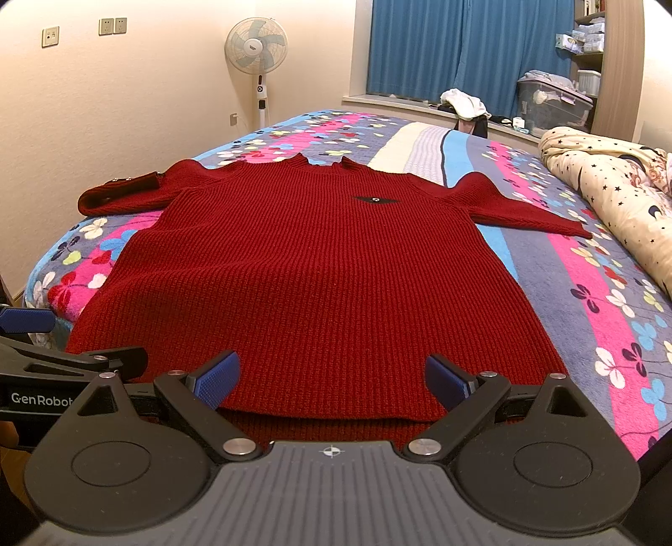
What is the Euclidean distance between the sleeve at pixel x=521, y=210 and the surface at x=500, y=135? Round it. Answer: ~171 centimeters.
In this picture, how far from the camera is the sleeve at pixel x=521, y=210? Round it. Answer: ~57 centimeters.
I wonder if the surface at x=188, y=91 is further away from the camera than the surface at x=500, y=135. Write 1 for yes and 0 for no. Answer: 0
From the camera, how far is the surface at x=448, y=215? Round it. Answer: ~48 centimeters.
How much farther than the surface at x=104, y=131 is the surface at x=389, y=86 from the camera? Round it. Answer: ~132 centimeters.
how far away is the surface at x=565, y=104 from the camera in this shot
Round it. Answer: ~151 centimeters.
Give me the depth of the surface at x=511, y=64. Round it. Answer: ~187 centimeters.
